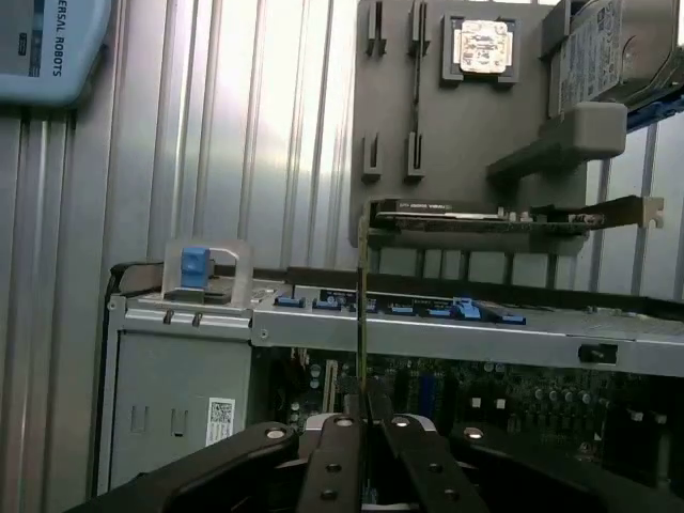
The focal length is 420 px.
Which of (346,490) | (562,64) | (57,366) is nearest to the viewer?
(346,490)

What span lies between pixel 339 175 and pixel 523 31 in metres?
0.205

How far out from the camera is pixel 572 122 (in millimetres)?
235

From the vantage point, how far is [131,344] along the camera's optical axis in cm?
20.9

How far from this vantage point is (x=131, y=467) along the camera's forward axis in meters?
0.211

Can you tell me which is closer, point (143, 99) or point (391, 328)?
point (391, 328)

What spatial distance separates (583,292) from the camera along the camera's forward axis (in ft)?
1.188

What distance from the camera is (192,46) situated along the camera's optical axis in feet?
1.202

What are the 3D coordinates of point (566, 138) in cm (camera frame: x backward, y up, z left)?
(-23.9, 7.1, -13.0)

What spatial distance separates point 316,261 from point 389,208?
0.097 m

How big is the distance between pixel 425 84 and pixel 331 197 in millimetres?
126

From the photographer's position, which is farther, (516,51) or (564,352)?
(516,51)

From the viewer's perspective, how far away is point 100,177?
1.196 ft

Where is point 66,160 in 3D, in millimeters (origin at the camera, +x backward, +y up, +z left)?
(-364, 88, 239)

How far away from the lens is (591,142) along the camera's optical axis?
0.230 metres

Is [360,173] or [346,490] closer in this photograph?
[346,490]

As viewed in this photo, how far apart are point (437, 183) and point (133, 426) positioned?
0.935 feet

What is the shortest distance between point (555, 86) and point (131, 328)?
365 millimetres

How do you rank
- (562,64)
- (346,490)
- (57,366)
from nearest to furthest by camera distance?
(346,490), (562,64), (57,366)

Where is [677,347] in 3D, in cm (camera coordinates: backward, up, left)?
(-20.8, -4.3, -16.8)

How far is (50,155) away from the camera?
0.363 m

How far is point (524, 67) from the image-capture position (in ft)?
1.194

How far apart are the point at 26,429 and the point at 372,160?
0.378 meters
